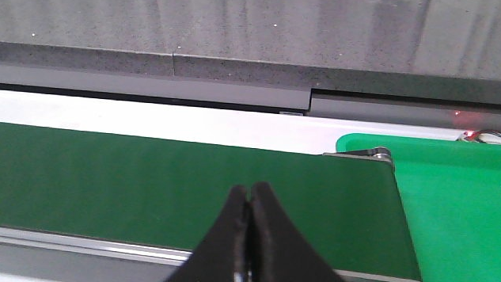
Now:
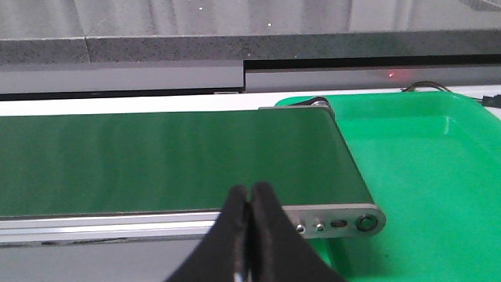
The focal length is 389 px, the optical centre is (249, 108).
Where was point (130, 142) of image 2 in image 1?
[210, 177]
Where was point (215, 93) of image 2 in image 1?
[281, 112]
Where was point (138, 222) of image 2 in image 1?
hidden
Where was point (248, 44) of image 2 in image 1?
[318, 75]
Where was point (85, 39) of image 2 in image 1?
[172, 56]
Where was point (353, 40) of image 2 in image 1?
[423, 81]
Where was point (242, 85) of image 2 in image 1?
[307, 108]
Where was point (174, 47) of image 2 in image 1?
[249, 70]
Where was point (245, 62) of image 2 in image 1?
[313, 89]
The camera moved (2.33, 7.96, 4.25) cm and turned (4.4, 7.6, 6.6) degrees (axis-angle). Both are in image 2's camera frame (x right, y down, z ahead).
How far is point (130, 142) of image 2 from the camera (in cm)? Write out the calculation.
Same point in image 1: (210, 177)
Lens distortion: small
With the camera's turn undone = (210, 177) rotated by (-4.4, -7.6, -6.6) degrees = (166, 217)
Shift in y = 217 - 142 = 75 px
Pixels from centre = 217 - 108 = 109 px
Depth = (focal length × move down - pixels from centre × move ahead) / shift = (389 × 7.96 - 109 × 4.25) / 75 = (3096.44 - 463.25) / 75 = 2633.19 / 75 = 35.1 cm
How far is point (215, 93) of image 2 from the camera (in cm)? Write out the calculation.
Same point in image 1: (281, 112)
Lens distortion: small
With the camera's turn undone = (281, 112) rotated by (-4.4, -7.6, -6.6) degrees = (231, 141)
Shift in y = 141 - 93 = 48 px
Pixels from centre = 141 - 108 = 33 px
Depth = (focal length × move down - pixels from centre × move ahead) / shift = (389 × 7.96 - 33 × 4.25) / 48 = (3096.44 - 140.25) / 48 = 2956.19 / 48 = 61.6 cm
